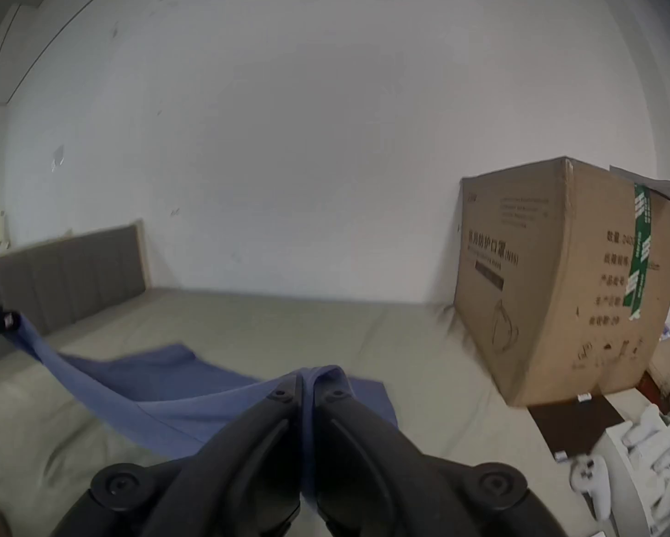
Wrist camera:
What's the camera depth reading for the spot at pixel (x=83, y=251)? No need to be exact.
approx. 0.76 m
From where this photo was taken, how far away is the spot at pixel (x=511, y=152)? No need to be exact.
approx. 0.82 m
Is the spot at pixel (x=409, y=422) nearer the camera than the spot at pixel (x=281, y=93), or is it the reverse?
the spot at pixel (x=409, y=422)
